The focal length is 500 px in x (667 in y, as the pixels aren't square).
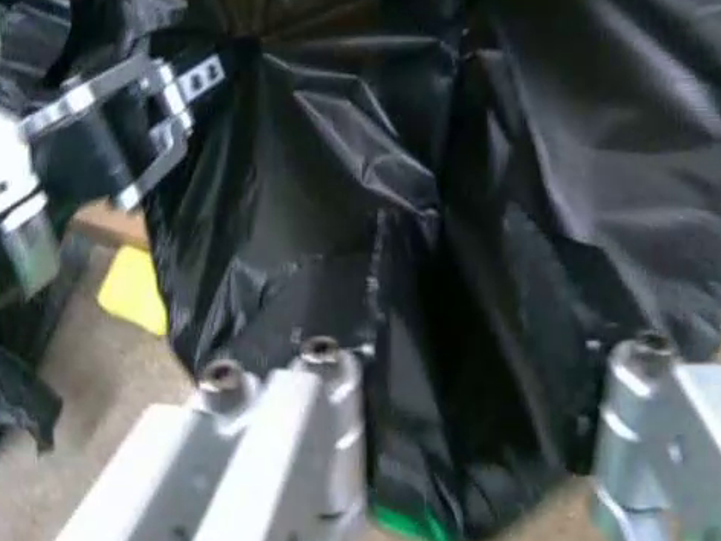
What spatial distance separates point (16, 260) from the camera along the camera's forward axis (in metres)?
0.18

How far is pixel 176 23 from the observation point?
232 millimetres

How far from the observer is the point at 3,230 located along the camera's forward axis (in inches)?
6.98

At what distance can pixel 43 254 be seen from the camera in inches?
7.49

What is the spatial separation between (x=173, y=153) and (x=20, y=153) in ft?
0.18

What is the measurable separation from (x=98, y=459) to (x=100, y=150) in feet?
1.74

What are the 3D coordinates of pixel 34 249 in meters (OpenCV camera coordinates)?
(-0.117, -0.006, 0.186)

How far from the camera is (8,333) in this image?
0.59 meters

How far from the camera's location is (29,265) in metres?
0.19

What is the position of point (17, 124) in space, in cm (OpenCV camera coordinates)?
(-12.1, -3.9, 18.1)

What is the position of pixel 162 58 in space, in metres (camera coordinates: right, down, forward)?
(-0.091, -0.073, 0.233)

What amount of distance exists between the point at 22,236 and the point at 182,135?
0.07 metres

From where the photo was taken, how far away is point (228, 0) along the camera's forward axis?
0.24 metres

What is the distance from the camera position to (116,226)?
672mm

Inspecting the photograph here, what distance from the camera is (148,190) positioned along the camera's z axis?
0.682 ft
